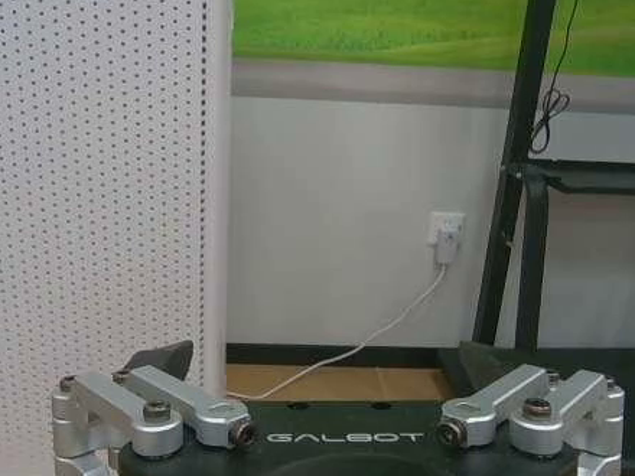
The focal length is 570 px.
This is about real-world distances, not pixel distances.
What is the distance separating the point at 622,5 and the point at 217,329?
1.13 m

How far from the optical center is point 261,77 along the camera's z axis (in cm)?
125.6

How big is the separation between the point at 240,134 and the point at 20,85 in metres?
0.58

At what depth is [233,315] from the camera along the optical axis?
144.9 cm

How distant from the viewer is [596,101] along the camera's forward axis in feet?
4.38

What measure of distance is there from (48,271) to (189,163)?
26.8 centimetres

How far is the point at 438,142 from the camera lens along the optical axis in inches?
52.69

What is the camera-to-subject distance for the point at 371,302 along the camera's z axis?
1467 millimetres

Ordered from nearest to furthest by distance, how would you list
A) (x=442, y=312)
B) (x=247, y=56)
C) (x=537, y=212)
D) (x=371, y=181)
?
(x=537, y=212) < (x=247, y=56) < (x=371, y=181) < (x=442, y=312)

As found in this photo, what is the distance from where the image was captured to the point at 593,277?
149.0 centimetres

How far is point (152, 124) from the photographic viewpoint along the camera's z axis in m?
0.77

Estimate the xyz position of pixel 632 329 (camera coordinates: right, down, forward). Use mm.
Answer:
(846, 245, 1552)

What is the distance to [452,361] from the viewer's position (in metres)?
1.40

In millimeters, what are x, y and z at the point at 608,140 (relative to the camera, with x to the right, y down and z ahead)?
(697, -235, 1373)

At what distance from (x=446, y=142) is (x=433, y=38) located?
239 millimetres

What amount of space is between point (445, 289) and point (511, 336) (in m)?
0.22

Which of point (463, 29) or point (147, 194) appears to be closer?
point (147, 194)

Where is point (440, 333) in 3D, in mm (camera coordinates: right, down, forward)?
(323, 252, 1512)

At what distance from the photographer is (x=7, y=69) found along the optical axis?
725mm

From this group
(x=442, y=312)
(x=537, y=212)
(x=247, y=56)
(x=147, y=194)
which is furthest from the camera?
(x=442, y=312)

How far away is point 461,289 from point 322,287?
356 millimetres

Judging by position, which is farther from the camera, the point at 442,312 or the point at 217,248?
the point at 442,312

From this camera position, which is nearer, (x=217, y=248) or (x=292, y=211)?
(x=217, y=248)
